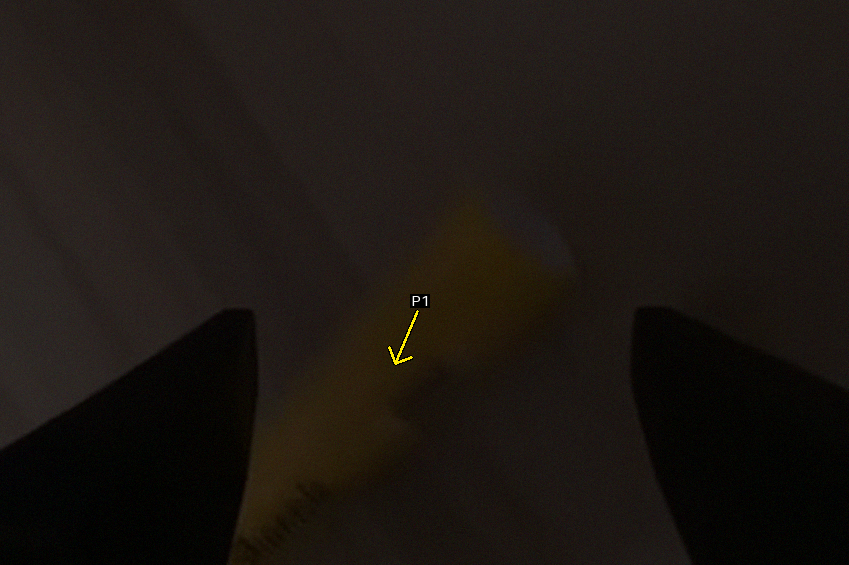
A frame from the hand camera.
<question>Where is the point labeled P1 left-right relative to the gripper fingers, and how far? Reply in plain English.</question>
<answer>I'd say 0.3 in to the left.</answer>
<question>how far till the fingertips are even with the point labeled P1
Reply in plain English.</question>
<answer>Approx. 0.3 in.</answer>
